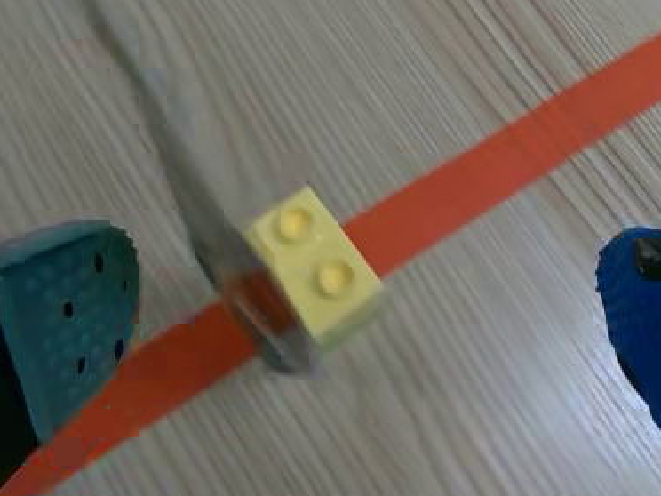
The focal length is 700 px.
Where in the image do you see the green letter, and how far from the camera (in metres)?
not in frame
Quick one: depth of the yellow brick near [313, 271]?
0.172 m
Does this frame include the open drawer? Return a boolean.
false
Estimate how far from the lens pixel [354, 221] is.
0.214 m
